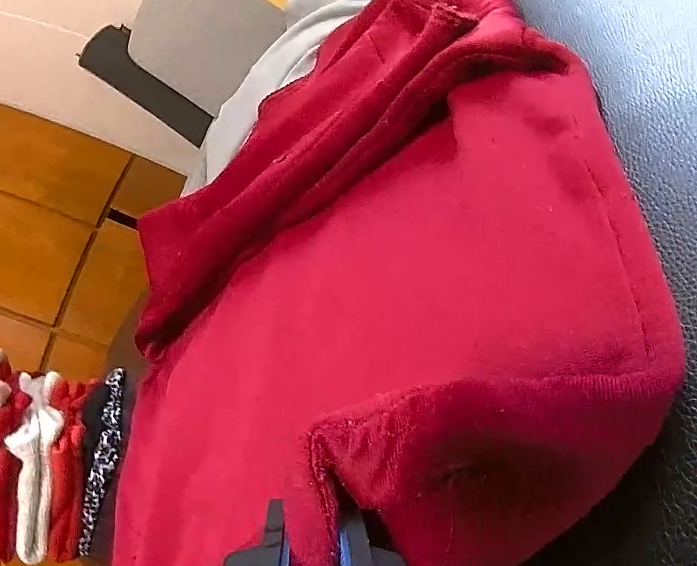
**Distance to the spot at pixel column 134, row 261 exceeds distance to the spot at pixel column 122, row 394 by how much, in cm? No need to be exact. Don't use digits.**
Seventy-seven centimetres.

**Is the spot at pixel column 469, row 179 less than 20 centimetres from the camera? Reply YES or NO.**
YES.

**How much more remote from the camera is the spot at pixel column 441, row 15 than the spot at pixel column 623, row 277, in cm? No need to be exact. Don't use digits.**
Eight centimetres.

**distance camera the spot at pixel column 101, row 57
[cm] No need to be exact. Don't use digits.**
One hundred eight centimetres.

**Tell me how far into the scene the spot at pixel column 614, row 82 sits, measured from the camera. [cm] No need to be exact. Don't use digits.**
Thirteen centimetres.

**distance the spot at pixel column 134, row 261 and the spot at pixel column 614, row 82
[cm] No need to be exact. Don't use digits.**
One hundred forty-seven centimetres.

